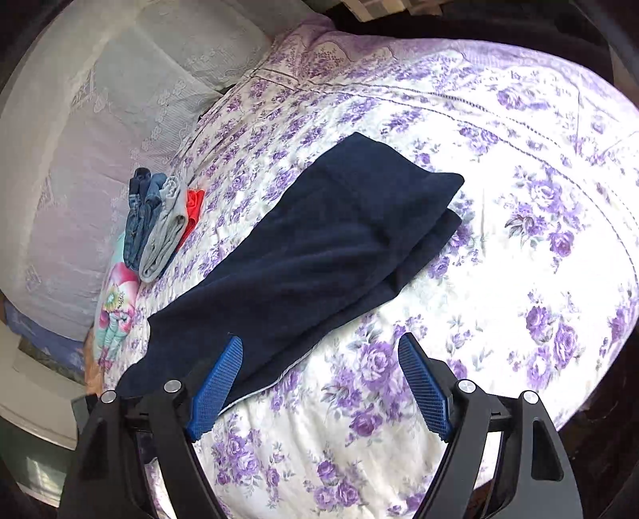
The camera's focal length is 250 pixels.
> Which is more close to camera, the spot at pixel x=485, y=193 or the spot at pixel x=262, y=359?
the spot at pixel x=485, y=193
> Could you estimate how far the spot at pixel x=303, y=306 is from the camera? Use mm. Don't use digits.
one hundred eighty millimetres
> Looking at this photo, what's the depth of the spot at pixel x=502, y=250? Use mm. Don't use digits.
one hundred eighteen millimetres
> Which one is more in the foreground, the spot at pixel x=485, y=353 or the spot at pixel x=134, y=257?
the spot at pixel x=485, y=353
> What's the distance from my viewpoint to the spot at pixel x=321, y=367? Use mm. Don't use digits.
one hundred sixty-four millimetres
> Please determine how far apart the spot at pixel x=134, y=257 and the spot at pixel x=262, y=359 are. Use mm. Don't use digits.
five hundred eight millimetres
